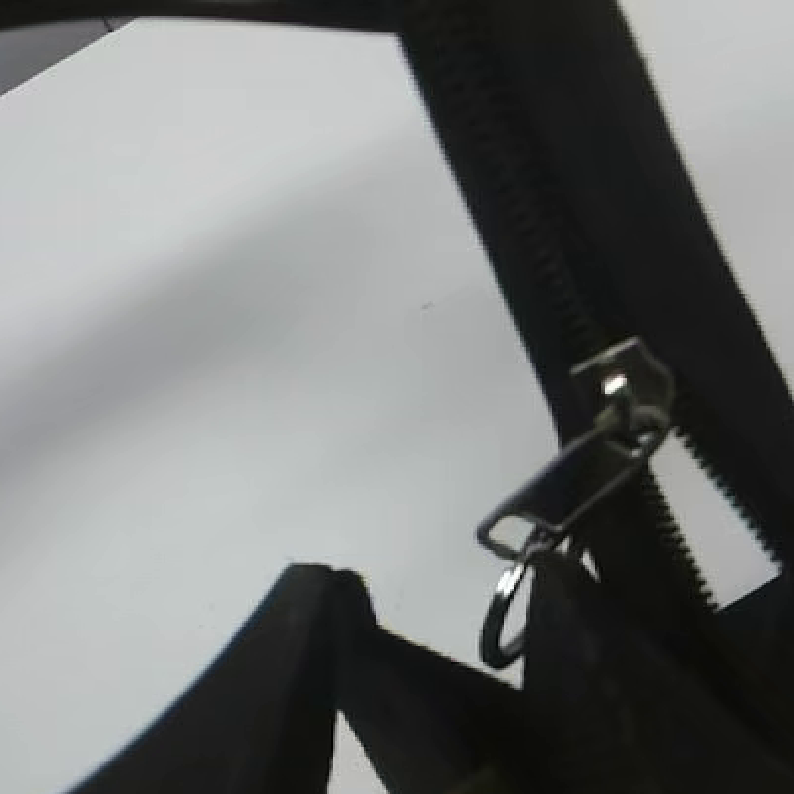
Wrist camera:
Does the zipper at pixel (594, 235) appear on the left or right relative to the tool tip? right
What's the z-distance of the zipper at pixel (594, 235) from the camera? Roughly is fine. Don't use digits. eleven centimetres
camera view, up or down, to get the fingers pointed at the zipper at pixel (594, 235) up
